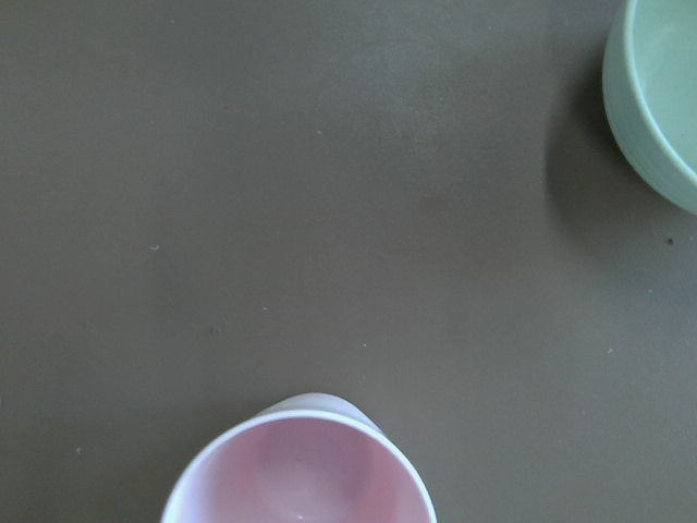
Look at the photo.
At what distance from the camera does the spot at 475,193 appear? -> Looks like 22.8 centimetres.
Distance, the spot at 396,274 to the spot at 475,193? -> Around 5.1 centimetres, point to point.
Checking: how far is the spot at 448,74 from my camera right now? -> Depth: 23.3 centimetres.
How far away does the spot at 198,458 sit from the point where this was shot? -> Looks like 14.2 centimetres.
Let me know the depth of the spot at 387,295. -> 22.3 centimetres or so.
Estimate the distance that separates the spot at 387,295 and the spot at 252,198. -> It comes to 7.4 centimetres.
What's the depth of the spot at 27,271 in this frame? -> 22.1 centimetres or so.
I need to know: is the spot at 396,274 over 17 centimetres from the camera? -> Yep
